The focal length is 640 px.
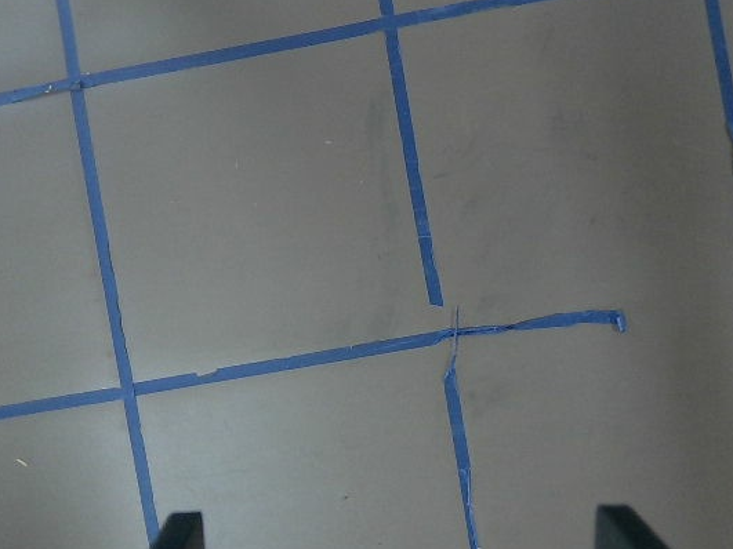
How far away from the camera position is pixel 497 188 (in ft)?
1.559

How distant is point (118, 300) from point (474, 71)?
314 millimetres

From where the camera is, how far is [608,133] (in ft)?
1.555

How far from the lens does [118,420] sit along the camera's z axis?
0.478m

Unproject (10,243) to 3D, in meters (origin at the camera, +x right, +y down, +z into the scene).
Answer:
(-0.270, -0.024, 0.478)

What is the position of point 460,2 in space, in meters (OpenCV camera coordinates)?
(0.068, -0.198, 0.475)

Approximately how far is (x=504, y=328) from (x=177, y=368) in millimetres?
246

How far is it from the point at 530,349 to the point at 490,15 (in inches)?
9.67

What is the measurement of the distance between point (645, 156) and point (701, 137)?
0.140 ft

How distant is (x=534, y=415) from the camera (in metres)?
0.475

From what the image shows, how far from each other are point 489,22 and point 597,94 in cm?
9.4

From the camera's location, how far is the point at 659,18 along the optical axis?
0.473 m

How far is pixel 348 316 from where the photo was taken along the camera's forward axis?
0.477m

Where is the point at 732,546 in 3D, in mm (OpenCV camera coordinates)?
(270, 202, 474)

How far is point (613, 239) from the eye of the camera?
0.475 metres

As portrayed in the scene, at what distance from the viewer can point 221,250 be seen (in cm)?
47.7

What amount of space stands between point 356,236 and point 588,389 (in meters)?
0.205

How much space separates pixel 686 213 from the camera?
18.66 inches
